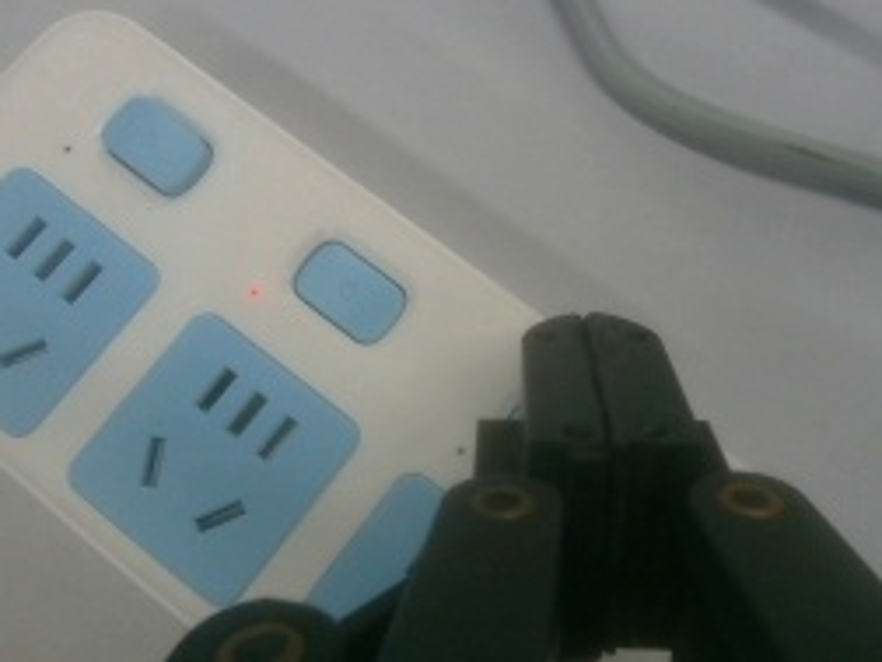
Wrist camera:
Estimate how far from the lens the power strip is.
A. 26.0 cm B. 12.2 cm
B. 12.2 cm
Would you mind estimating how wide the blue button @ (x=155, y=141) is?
1.2 cm
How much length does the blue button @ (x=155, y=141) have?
1.8 cm
